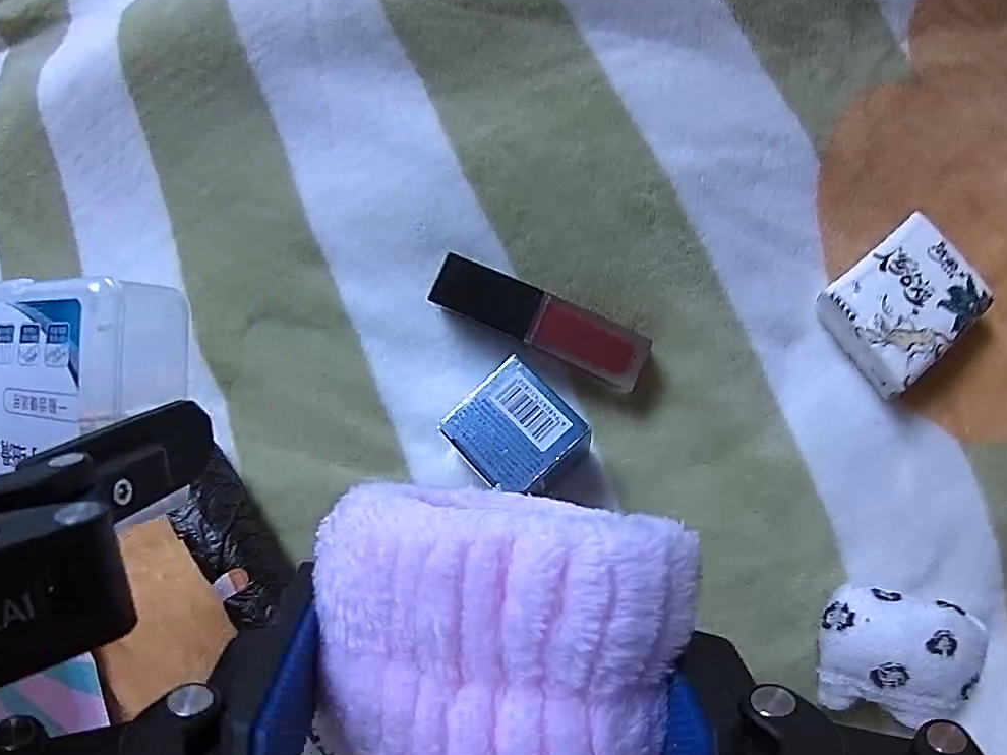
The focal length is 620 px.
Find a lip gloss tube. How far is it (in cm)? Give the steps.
Location: (574, 335)
Endpoints: (439, 273), (642, 368)
Apparent size = sqrt((642 - 439)**2 + (368 - 273)**2) = 224 px
Real size ~ 7.8 cm
Depth = focal length * real size / apparent size = 620 * 7.8 / 224 = 21.6 cm
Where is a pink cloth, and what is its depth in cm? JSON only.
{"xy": [500, 638], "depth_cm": 8.9}
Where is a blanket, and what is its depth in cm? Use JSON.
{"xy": [641, 22], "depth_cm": 20.6}
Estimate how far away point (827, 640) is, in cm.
17.4
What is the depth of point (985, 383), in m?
0.177
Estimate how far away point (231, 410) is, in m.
0.246
